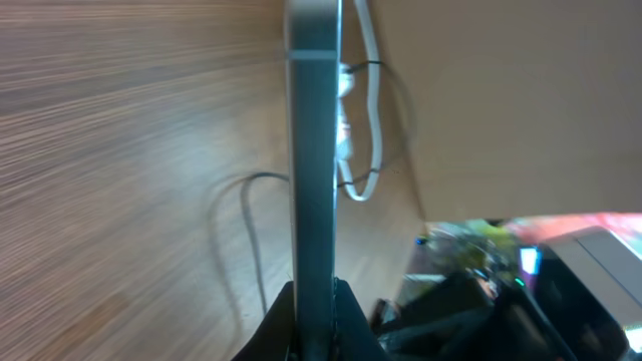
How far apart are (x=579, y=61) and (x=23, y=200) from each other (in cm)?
87.8

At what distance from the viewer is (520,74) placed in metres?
0.706

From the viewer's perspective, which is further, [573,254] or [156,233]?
[156,233]

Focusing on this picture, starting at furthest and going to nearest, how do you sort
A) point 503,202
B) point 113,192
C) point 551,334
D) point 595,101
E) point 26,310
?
point 503,202, point 595,101, point 113,192, point 26,310, point 551,334

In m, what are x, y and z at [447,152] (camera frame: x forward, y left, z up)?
(0.854, -0.332, 0.075)

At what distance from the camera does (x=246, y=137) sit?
384mm

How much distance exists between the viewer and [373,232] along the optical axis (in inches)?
25.90

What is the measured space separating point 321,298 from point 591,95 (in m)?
0.842

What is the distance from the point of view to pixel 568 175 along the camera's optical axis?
0.748 m

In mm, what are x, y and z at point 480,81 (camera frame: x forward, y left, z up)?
(747, -368, 231)

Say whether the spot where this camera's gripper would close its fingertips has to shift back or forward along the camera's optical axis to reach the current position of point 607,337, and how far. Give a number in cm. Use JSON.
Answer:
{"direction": "forward", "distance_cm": 2.1}

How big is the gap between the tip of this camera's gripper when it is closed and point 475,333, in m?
0.128

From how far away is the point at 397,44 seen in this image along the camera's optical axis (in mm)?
803

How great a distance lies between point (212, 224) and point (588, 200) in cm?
84.7

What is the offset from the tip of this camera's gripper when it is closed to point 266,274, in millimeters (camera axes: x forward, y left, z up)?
(296, 66, -78)

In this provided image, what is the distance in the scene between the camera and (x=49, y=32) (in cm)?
23.0

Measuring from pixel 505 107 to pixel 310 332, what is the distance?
82.5 cm

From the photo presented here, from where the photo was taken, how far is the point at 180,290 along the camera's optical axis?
0.970 ft

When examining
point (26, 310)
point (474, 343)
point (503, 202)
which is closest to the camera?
point (474, 343)

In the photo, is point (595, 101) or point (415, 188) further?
point (415, 188)

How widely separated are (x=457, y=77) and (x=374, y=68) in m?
0.205

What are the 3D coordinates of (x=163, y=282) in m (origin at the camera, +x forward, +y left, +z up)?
(0.283, 0.139, -0.088)

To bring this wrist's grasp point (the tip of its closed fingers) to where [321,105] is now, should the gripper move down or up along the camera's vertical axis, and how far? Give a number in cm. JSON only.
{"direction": "up", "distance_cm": 4.6}

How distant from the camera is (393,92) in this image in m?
0.839

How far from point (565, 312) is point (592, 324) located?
0.058 feet

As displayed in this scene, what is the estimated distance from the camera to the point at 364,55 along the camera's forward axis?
2.299 feet

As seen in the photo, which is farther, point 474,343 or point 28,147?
point 28,147
